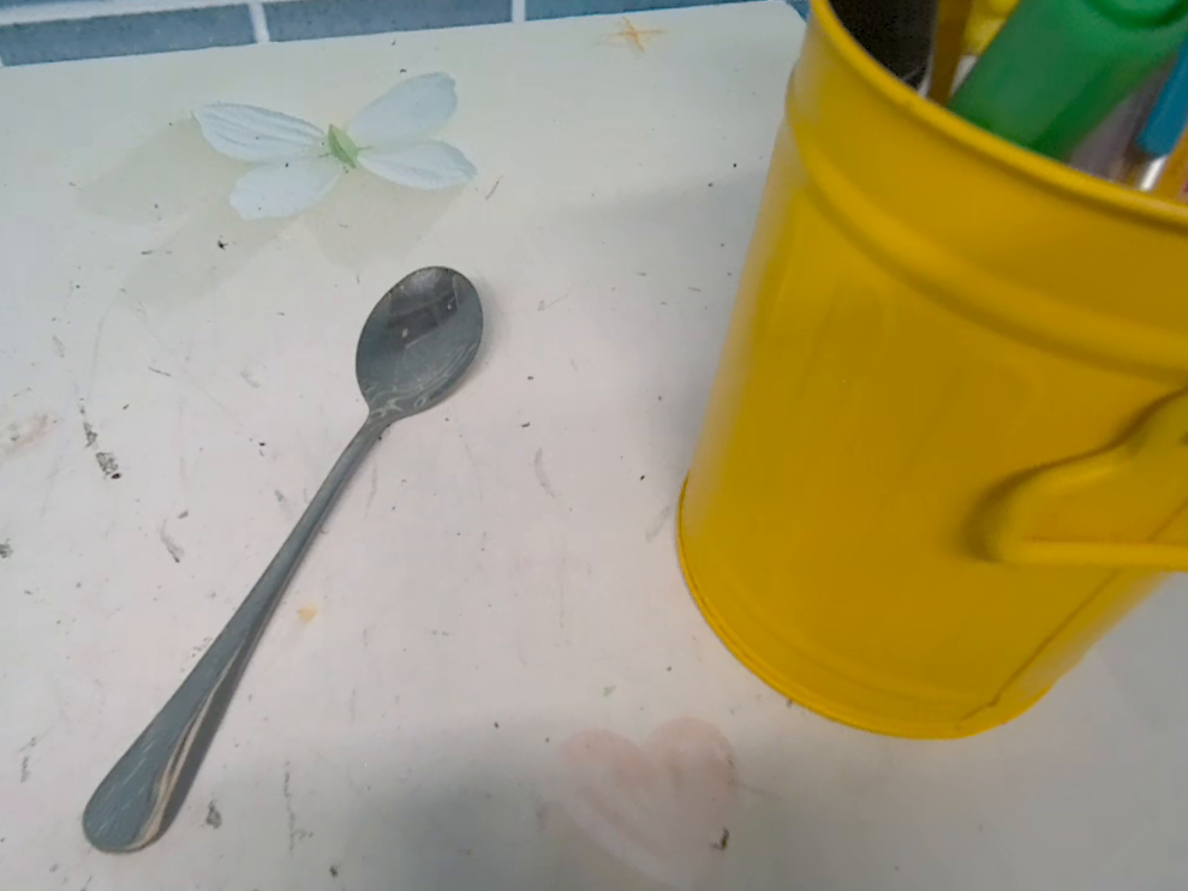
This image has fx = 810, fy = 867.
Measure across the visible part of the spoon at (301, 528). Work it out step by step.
Physical size ≈ 16.7 cm
Edges: (101, 849), (461, 274)
Apparent size = sqrt((461 - 101)^2 + (849 - 274)^2) = 678 px
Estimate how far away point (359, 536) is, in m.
0.207
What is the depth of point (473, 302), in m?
0.239
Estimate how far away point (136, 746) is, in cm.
17.5
